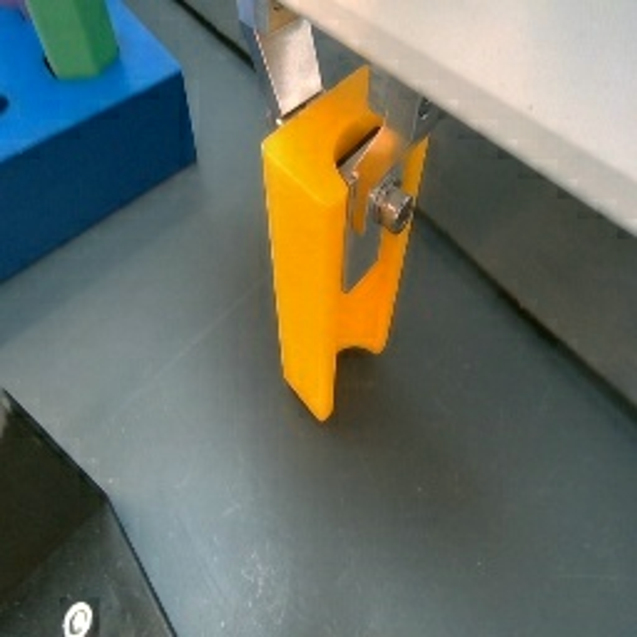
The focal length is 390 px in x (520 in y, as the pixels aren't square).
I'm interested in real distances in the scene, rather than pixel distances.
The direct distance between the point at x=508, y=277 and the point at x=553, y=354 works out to 39 millimetres.
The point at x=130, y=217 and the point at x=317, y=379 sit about 155 millimetres from each other.
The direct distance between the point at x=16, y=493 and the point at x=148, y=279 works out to 116 millimetres.
